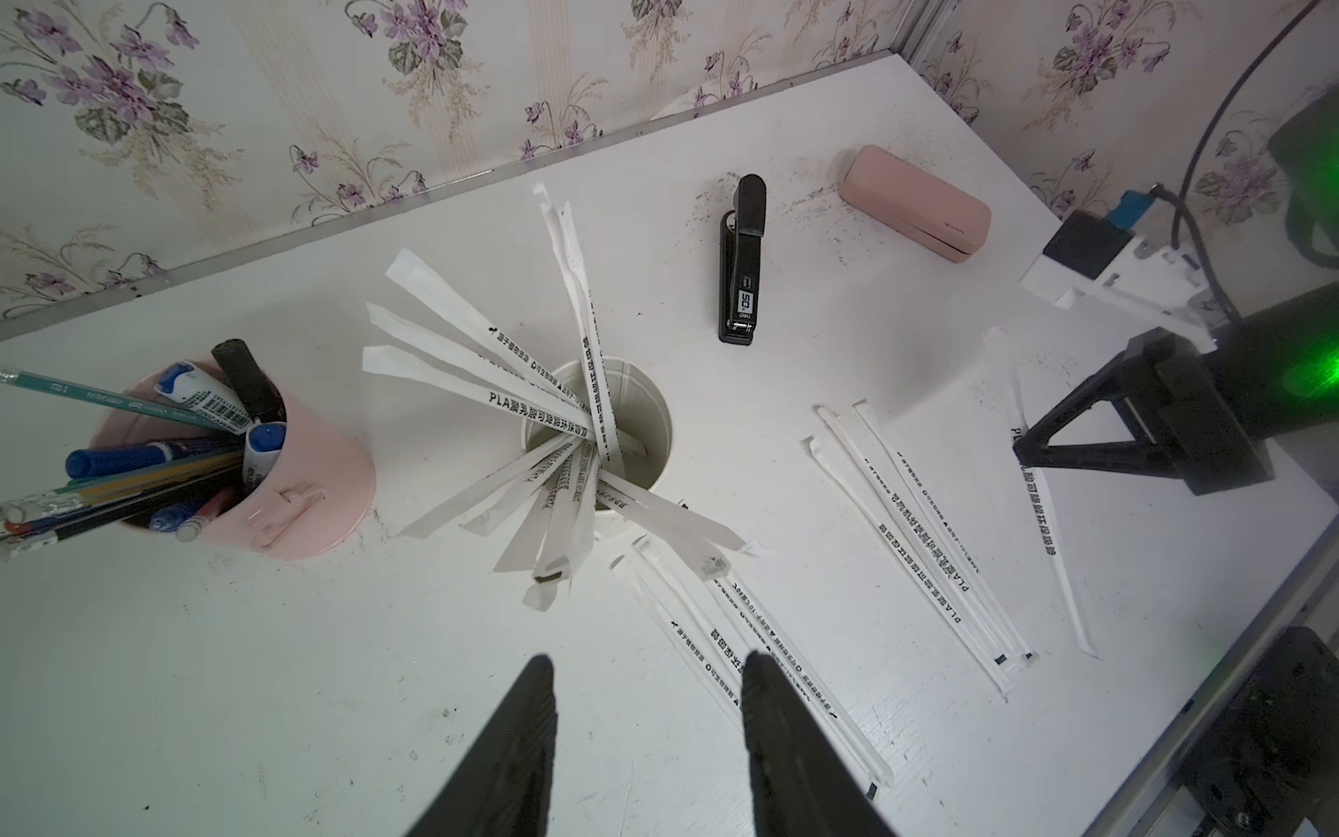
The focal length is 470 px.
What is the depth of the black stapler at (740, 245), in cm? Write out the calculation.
Real span ≈ 15.3 cm
Edges: (732, 343), (746, 175)
Span in the image = √((746 - 732)² + (343 - 175)²) = 169 px
Depth = focal length · real span / span in the image = 470 · 15.3 / 169 = 42.6 cm
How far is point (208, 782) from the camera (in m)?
0.29
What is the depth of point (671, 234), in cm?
49.3
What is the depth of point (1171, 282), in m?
0.25
